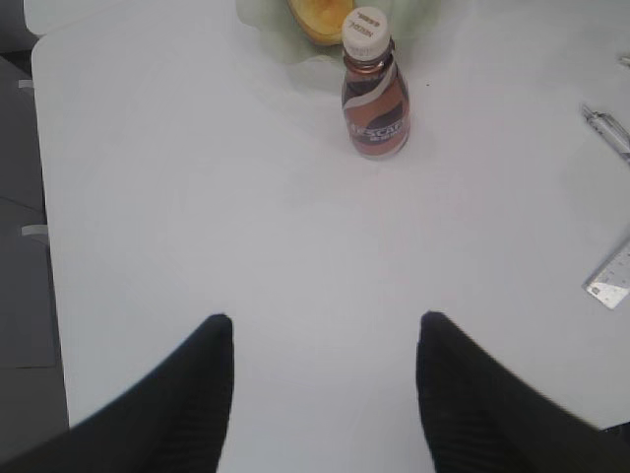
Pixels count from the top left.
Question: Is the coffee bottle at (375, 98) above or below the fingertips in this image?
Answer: above

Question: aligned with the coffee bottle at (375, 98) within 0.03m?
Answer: no

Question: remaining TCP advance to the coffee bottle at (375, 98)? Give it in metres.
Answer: about 0.279m

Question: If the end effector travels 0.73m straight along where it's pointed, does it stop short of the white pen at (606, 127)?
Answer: no

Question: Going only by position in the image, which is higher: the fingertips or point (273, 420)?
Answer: the fingertips

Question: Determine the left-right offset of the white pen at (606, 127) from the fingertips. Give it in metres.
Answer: right by 0.254m

